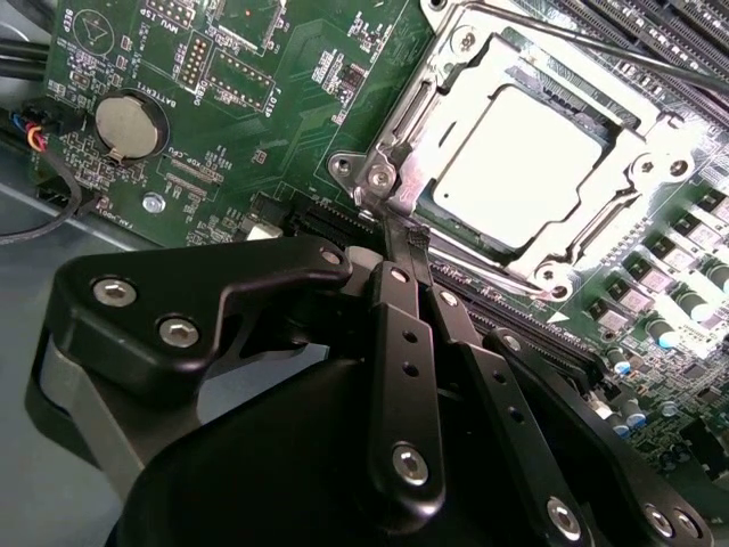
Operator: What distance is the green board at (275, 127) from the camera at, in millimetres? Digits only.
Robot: 146
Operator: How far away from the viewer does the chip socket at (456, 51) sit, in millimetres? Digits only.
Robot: 127
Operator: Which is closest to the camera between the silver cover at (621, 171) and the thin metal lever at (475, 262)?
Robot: silver cover
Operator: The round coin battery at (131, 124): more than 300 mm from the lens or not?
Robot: no
